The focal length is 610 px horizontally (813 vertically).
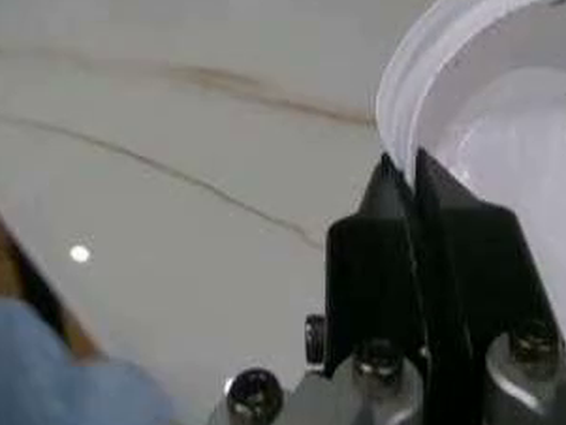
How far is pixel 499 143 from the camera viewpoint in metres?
0.16

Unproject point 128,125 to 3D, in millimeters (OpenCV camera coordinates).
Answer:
(-116, -51, 472)

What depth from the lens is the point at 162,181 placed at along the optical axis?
1.410 feet

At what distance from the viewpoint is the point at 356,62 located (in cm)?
48.2

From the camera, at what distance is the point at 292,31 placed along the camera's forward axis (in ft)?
1.73

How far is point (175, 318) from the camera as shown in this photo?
0.35 metres

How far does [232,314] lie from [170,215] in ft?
0.29

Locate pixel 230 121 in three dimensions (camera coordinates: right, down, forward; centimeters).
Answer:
(-3.8, -5.2, 46.1)

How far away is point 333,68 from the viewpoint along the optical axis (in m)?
0.48

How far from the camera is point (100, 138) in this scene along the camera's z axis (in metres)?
0.46

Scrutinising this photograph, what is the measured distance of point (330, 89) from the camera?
18.35 inches

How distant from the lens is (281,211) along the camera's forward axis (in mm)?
394

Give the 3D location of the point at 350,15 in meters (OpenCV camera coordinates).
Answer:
(0.061, -0.132, 0.531)
